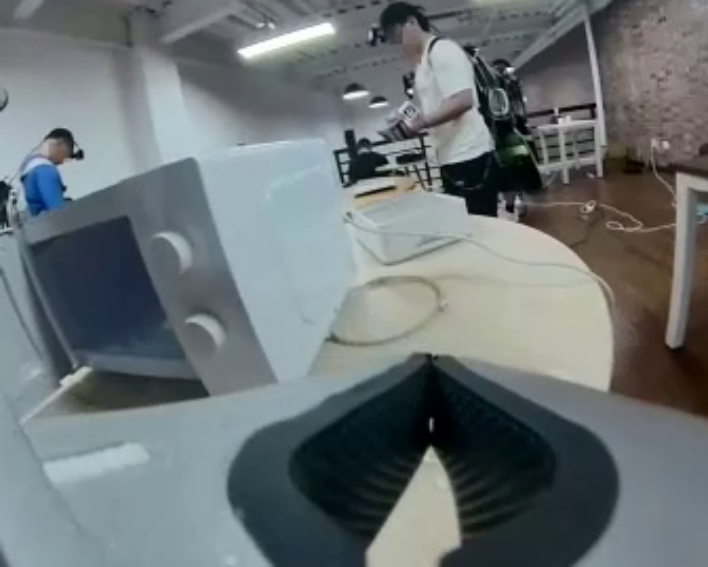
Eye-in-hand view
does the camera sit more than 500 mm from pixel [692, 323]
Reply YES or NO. YES
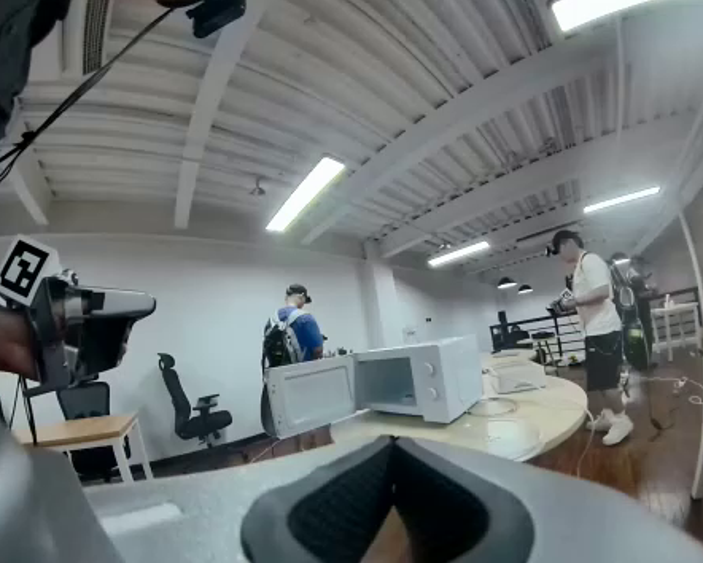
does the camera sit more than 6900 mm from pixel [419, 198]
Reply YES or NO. NO
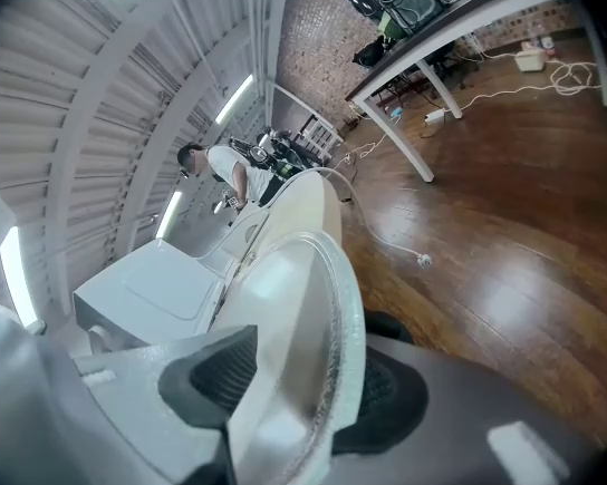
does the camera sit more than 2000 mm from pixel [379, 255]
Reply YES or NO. NO
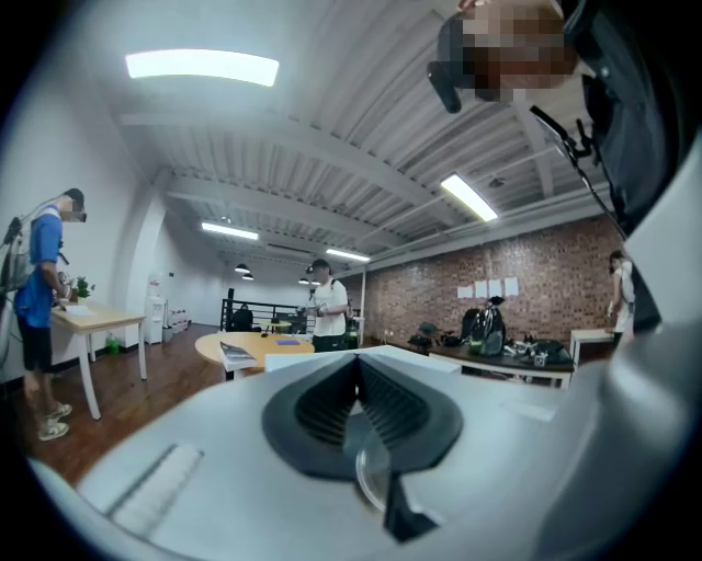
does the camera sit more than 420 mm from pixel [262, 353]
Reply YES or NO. YES
